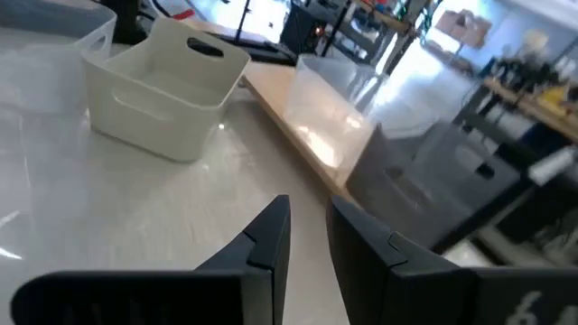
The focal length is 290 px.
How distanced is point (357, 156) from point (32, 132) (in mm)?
327

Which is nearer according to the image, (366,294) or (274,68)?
(366,294)

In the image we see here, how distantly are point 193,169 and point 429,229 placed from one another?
24.6 cm

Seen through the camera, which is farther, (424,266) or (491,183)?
(491,183)

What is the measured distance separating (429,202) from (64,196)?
31.2cm

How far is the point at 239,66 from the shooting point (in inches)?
17.31

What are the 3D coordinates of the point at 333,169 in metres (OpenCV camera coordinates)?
(0.055, 0.007, 0.349)

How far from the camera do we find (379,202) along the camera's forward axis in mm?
299

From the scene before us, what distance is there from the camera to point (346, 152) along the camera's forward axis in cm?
34.2

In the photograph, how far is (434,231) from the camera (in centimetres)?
25.5

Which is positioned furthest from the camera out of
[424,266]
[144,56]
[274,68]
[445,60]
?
[445,60]

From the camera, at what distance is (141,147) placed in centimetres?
31.9

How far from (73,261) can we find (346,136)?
0.901 feet

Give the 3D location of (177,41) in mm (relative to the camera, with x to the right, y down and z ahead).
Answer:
(-164, -181, 435)

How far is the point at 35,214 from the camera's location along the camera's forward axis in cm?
22.4

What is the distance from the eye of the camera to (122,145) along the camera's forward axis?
0.309m

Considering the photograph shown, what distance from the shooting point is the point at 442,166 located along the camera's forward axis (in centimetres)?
26.1

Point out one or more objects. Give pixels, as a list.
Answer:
- whitish basket (167, 86)
